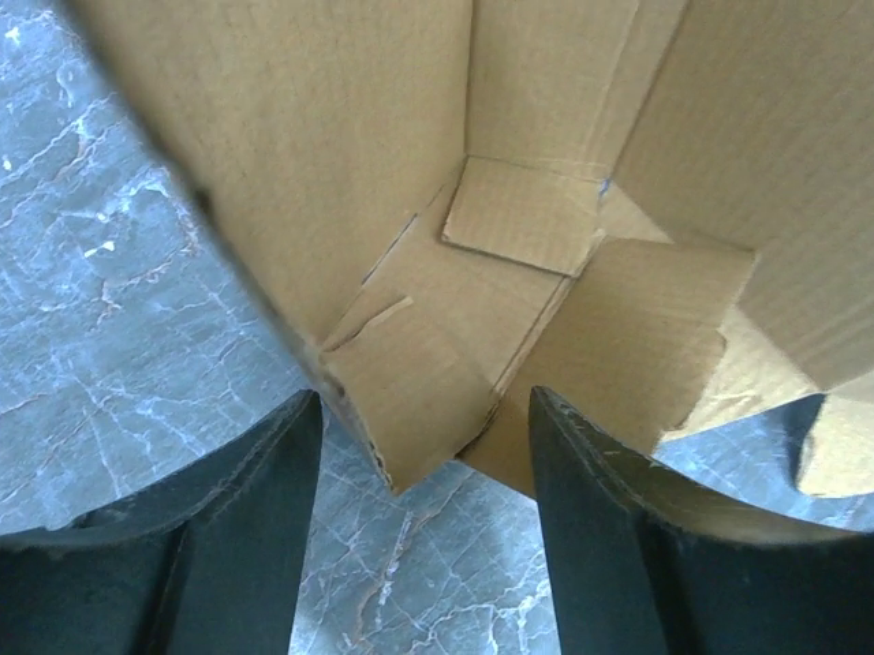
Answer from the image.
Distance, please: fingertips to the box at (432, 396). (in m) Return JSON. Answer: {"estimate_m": 0.011}
